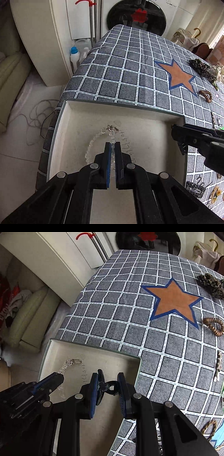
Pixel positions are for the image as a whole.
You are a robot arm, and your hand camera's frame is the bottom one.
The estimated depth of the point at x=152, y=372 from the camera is 16.6 cm.
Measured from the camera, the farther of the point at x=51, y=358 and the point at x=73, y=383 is the point at x=51, y=358.
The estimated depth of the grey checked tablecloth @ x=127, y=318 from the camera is 21.5 cm.
